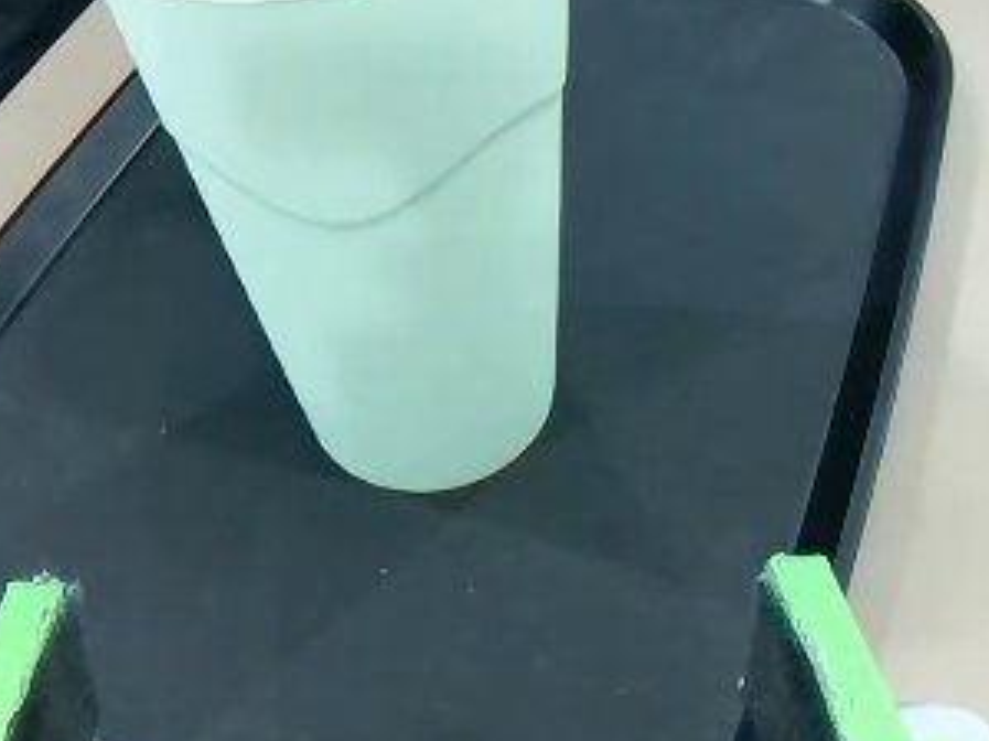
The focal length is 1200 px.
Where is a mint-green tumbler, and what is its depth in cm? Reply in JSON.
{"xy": [411, 133], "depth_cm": 19.7}
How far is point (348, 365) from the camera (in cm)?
25.5
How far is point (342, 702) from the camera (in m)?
0.26
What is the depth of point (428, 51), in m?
0.18
